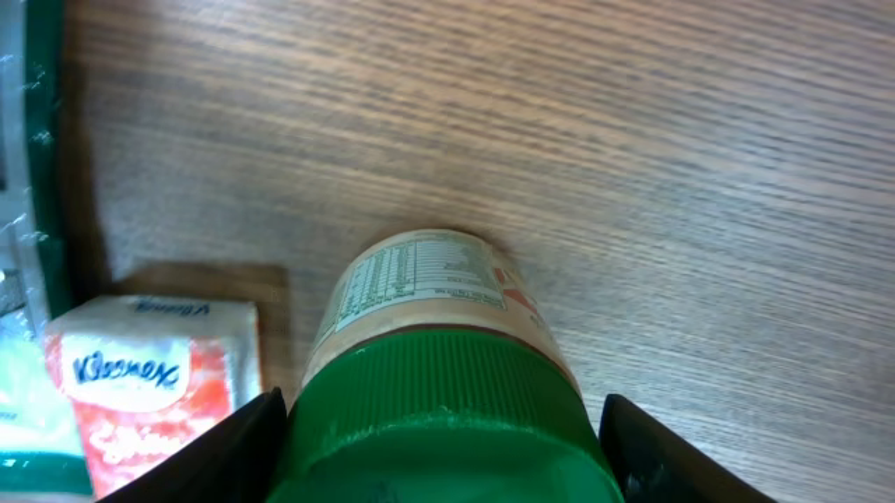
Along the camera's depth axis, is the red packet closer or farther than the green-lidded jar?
farther
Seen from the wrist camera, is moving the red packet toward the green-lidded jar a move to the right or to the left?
right
